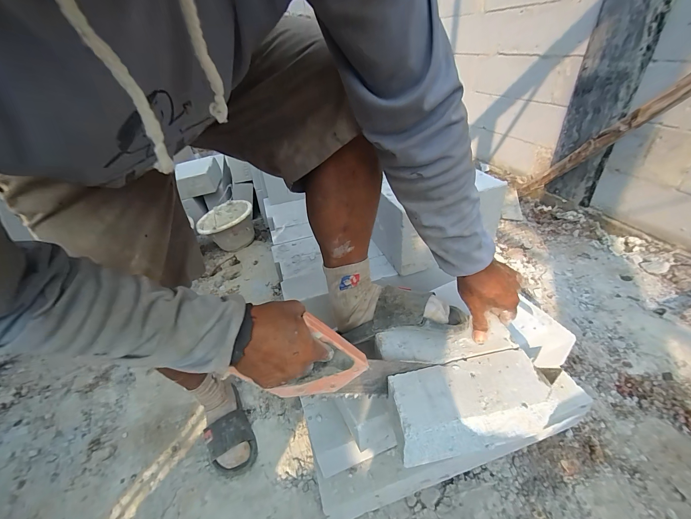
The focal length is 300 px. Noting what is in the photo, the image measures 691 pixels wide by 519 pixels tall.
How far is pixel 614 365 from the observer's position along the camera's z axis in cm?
84.1

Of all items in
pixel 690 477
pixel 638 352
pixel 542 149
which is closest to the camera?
pixel 690 477

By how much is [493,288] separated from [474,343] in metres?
0.089

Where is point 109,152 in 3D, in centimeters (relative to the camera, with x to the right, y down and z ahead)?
(-16.6, -7.5, 21.2)

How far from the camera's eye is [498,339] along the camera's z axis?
17.64 inches

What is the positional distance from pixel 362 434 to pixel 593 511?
56.1 cm

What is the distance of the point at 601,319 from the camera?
3.171ft

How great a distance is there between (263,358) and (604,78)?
170.7cm

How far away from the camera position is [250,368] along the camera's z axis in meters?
0.316

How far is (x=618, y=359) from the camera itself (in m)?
0.857

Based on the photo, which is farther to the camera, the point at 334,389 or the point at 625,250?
the point at 625,250

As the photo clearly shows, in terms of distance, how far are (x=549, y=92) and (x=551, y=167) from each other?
1.195ft

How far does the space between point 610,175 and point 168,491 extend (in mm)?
1934

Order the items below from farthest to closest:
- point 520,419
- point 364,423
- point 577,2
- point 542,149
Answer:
1. point 542,149
2. point 577,2
3. point 364,423
4. point 520,419

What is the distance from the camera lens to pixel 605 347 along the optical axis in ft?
2.899

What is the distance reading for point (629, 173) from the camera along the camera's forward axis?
1265 millimetres

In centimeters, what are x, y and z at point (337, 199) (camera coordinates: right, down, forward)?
(-1.1, -8.4, 41.8)

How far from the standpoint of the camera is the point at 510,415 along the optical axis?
0.368 meters

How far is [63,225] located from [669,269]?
1.748 meters

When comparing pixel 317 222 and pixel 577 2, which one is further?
pixel 577 2

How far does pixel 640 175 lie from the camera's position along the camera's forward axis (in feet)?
4.045

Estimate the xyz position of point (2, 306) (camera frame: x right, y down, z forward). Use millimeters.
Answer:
(-230, 32, 202)

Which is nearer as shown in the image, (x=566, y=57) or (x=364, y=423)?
(x=364, y=423)
